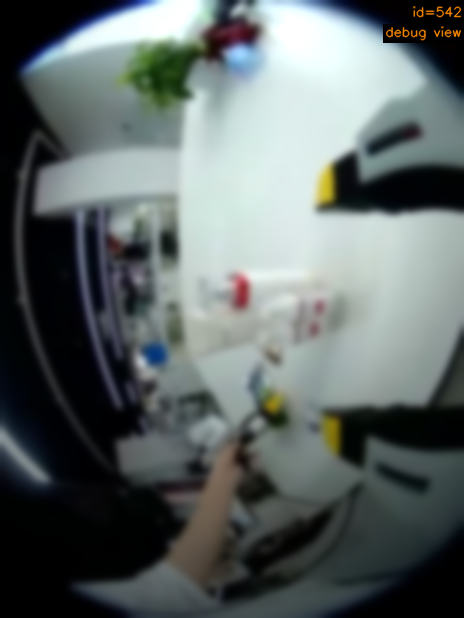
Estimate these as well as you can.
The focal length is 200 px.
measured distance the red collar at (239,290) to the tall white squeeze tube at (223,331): 0.053 m.
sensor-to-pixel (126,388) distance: 4.701 m.
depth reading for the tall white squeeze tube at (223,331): 0.241 m.
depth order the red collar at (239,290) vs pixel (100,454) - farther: Pixel (100,454).
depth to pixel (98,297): 4.571 m.
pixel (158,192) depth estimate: 2.130 m.
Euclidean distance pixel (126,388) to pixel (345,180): 5.883 m.
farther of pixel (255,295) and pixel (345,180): Pixel (255,295).
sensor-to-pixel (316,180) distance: 0.228 m.
